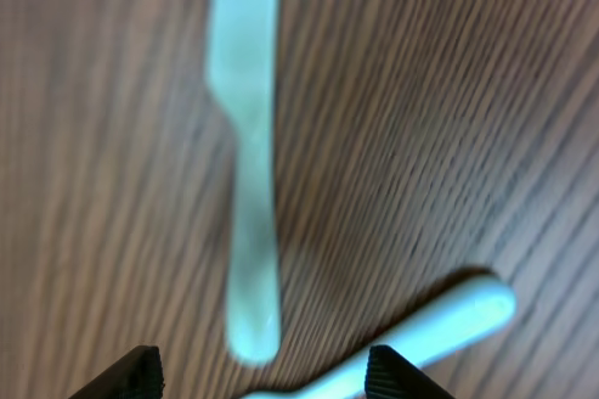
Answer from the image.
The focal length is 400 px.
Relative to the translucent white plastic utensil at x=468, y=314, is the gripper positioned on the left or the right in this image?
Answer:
left
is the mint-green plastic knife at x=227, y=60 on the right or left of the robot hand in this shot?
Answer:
left
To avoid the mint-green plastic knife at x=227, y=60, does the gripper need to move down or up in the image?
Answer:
down
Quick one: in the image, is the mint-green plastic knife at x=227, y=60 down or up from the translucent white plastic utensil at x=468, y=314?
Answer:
up
